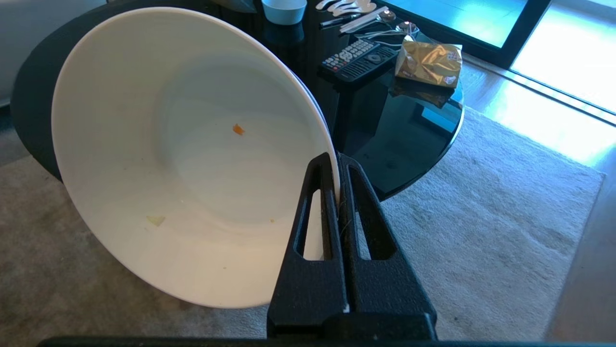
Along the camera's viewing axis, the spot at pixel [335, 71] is 26.1 in out.
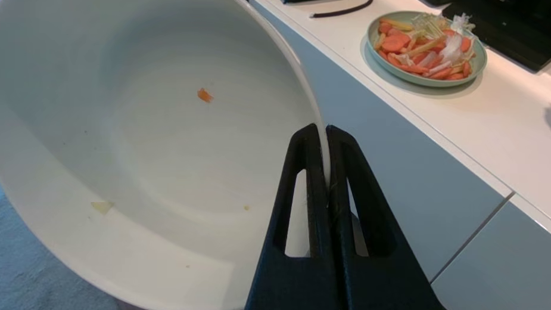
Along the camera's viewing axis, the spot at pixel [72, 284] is 30.4 in out.
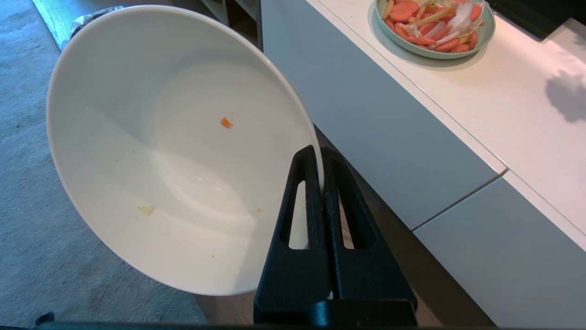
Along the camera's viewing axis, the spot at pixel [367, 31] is 19.7 in out.
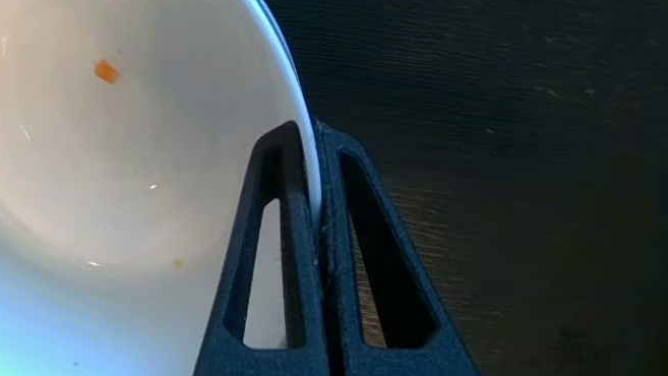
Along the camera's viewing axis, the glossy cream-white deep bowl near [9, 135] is 6.4 in out.
